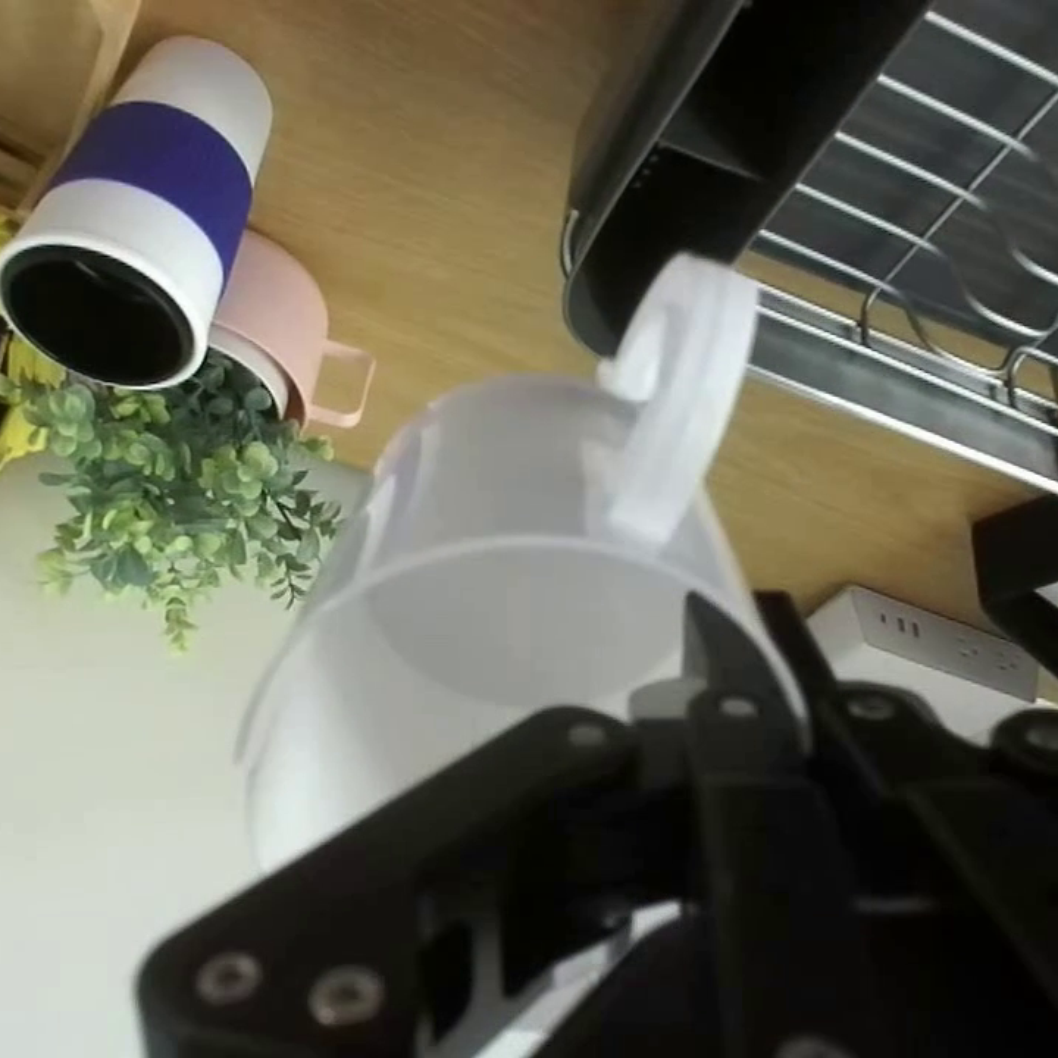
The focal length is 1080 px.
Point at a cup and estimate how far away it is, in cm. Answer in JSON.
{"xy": [113, 266], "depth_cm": 46.6}
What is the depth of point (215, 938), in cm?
8.9
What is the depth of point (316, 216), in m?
0.612
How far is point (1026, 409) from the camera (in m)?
0.573
